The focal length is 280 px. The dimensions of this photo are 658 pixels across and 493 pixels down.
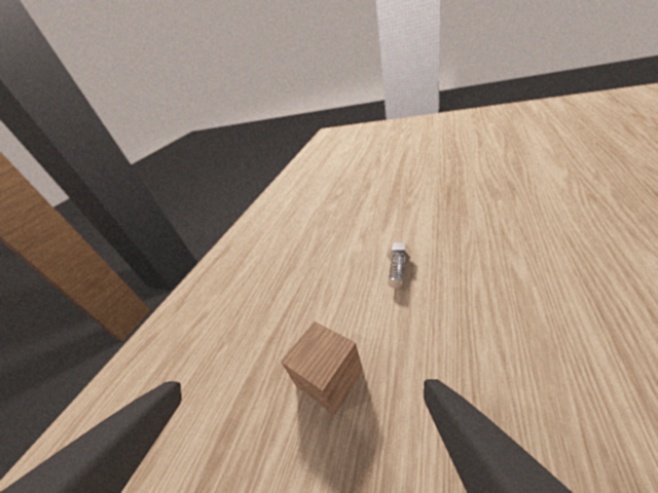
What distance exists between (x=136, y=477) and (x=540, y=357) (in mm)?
258

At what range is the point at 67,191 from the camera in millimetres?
1343

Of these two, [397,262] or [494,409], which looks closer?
[494,409]

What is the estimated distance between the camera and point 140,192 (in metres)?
1.49

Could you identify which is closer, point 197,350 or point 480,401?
point 480,401

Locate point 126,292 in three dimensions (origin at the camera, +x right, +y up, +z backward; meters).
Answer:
(-1.046, -0.237, -1.461)

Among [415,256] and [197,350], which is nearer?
[197,350]

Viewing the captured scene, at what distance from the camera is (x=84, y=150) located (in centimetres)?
125.5

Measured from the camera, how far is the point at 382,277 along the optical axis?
0.26 m

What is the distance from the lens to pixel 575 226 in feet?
0.83

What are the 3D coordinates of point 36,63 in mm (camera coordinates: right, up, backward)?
(-1139, 715, -1099)

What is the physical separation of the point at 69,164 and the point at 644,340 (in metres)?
1.71

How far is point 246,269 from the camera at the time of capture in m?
0.31

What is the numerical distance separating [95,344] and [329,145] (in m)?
1.69

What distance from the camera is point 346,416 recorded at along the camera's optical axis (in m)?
0.17

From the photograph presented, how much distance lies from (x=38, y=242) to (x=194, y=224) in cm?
119.5

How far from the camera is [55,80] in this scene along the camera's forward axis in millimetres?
1152

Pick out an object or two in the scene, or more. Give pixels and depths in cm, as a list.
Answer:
- block (324, 366): 16.5 cm
- bolt (398, 259): 24.9 cm
